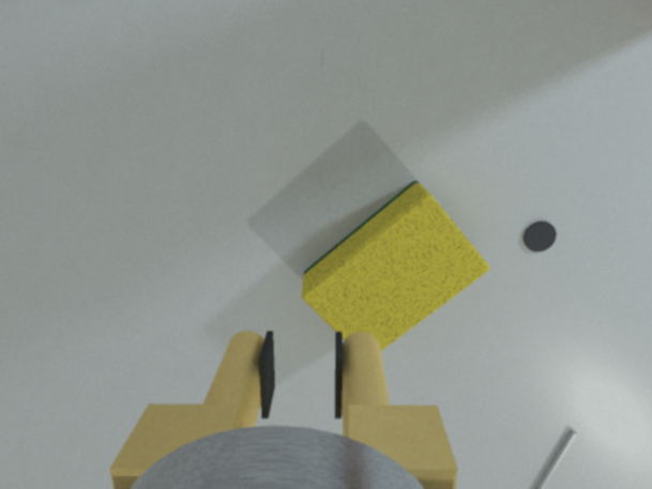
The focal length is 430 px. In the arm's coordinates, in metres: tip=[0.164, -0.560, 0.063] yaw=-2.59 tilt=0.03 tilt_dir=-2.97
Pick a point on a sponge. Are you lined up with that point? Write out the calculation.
Sponge: at (393, 269)
Where the gripper would land: (314, 236)
Error right in the image ~ 0.047 m
Error up in the image ~ -0.008 m
Image right, in the arm's axes = (cos(yaw), sin(yaw)) = (cos(-2.59), sin(-2.59)) = (-0.852, -0.524)
Image up, in the arm's axes = (-sin(yaw), cos(yaw)) = (0.524, -0.852)
Move = error right * image right + error up * image up = 0.047 * (-0.852, -0.524) + (-0.008) * (0.524, -0.852) = (-0.044, -0.018) m
Goal = tip + move = (0.164, -0.560) + (-0.044, -0.018) = (0.120, -0.578) m
Length of the move = sqrt((-0.044)**2 + (-0.018)**2) = 0.048 m
Lined up (within 0.02 m)? 0.048 >= 0.02, so no
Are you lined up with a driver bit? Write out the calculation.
Driver bit: at (557, 459)
Where the gripper would land: (314, 236)
Error right in the image ~ 0.192 m
Error up in the image ~ -0.185 m
Image right, in the arm's axes = (cos(yaw), sin(yaw)) = (cos(-2.59), sin(-2.59)) = (-0.852, -0.524)
Image up, in the arm's axes = (-sin(yaw), cos(yaw)) = (0.524, -0.852)
Move = error right * image right + error up * image up = 0.192 * (-0.852, -0.524) + (-0.185) * (0.524, -0.852) = (-0.261, 0.057) m
Goal = tip + move = (0.164, -0.560) + (-0.261, 0.057) = (-0.097, -0.503) m
Length of the move = sqrt((-0.261)**2 + 0.057**2) = 0.267 m
Lined up (within 0.02 m)? 0.267 >= 0.02, so no
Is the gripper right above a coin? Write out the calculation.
Coin: at (540, 237)
Where the gripper would land: (314, 236)
Error right in the image ~ 0.148 m
Error up in the image ~ 0.000 m
Image right, in the arm's axes = (cos(yaw), sin(yaw)) = (cos(-2.59), sin(-2.59)) = (-0.852, -0.524)
Image up, in the arm's axes = (-sin(yaw), cos(yaw)) = (0.524, -0.852)
Move = error right * image right + error up * image up = 0.148 * (-0.852, -0.524) + 0.000 * (0.524, -0.852) = (-0.126, -0.078) m
Goal = tip + move = (0.164, -0.560) + (-0.126, -0.078) = (0.038, -0.638) m
Length of the move = sqrt((-0.126)**2 + (-0.078)**2) = 0.148 m
Lined up (within 0.02 m)? 0.148 >= 0.02, so no
